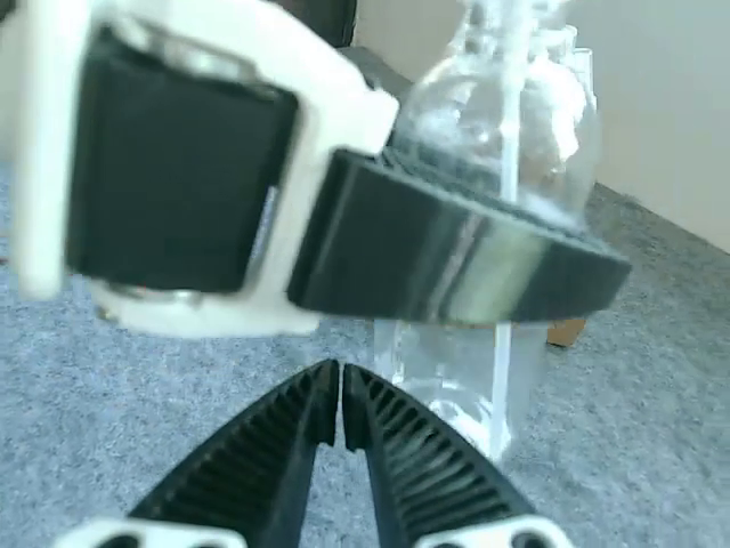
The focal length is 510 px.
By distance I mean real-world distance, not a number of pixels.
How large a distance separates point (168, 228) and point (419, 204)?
32mm

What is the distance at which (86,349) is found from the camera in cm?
25.2

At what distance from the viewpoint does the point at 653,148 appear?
450 millimetres

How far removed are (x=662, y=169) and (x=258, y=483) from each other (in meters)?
0.466

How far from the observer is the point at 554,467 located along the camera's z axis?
24.0 cm

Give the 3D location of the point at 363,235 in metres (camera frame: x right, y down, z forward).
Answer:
(-0.002, -0.005, 0.067)

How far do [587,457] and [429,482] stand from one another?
191mm

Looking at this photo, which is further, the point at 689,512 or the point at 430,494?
the point at 689,512

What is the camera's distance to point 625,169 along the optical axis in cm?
47.3

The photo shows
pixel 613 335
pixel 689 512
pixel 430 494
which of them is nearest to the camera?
pixel 430 494

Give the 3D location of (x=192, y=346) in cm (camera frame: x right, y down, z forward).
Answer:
(-9.5, 3.7, 26.3)

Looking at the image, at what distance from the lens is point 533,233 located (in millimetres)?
72

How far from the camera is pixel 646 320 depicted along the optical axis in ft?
1.104

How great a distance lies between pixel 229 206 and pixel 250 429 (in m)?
0.051

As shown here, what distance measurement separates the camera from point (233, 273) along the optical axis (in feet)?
0.229

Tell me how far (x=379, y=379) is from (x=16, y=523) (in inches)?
6.43

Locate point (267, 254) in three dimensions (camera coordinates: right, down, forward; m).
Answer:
(-0.015, -0.003, 0.070)

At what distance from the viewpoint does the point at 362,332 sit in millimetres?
289

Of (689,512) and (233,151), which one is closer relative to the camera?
(233,151)

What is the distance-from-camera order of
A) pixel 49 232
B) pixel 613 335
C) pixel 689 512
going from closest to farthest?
1. pixel 49 232
2. pixel 689 512
3. pixel 613 335

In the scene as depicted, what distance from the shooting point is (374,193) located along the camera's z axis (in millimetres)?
65
